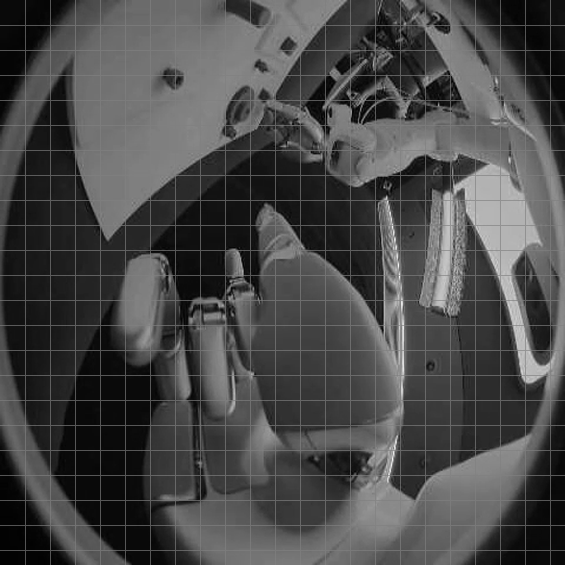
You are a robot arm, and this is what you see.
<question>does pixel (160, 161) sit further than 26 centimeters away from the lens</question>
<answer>no</answer>
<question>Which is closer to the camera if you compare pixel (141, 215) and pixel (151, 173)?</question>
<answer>Between pixel (151, 173) and pixel (141, 215), the nearer to the camera turns out to be pixel (151, 173).</answer>
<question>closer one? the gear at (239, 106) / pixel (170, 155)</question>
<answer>Depth-wise, of the gear at (239, 106) and pixel (170, 155), the nearer is pixel (170, 155).</answer>
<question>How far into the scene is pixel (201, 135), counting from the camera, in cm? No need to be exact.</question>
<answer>In this image, the depth of pixel (201, 135) is roughly 18 centimeters.</answer>
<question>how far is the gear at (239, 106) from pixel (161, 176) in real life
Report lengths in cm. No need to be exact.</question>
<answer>The actual distance between pixel (161, 176) and the gear at (239, 106) is close to 15 centimeters.</answer>
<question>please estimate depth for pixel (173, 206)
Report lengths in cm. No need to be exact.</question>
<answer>From the lens, pixel (173, 206) is about 26 centimeters away.</answer>
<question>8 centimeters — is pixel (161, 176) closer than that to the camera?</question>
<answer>no</answer>
